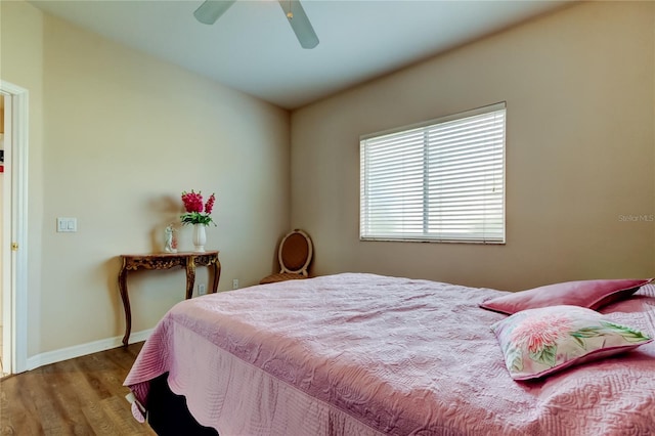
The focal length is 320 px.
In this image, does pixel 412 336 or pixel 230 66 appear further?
pixel 230 66

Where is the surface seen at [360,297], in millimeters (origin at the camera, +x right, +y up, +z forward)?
(173, -413, 1688)

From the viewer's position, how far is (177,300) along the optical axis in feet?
10.5

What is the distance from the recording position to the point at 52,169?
96.4 inches

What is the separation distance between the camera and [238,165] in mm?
3709

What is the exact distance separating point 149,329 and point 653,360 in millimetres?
3375

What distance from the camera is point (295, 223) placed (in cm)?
420

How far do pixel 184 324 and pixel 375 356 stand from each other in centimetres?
92

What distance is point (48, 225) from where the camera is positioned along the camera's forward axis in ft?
7.98

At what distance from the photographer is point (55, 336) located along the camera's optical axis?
247 cm

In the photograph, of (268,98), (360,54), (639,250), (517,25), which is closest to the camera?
(639,250)

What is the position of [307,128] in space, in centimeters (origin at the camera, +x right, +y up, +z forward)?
(-25, 112, 407)

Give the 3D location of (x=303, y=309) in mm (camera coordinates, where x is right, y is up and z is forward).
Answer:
(-104, -397, 1402)

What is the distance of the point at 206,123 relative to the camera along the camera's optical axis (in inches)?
134

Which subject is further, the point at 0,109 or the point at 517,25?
the point at 0,109

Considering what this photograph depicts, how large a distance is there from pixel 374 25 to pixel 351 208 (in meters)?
1.76

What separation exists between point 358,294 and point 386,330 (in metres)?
0.62

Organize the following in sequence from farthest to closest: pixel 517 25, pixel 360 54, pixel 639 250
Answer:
pixel 360 54
pixel 517 25
pixel 639 250

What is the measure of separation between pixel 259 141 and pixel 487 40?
255 cm

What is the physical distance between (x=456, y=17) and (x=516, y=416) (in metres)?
2.66

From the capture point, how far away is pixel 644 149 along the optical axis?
203 centimetres

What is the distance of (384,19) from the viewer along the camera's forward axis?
245 centimetres

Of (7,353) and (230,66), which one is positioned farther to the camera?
(230,66)
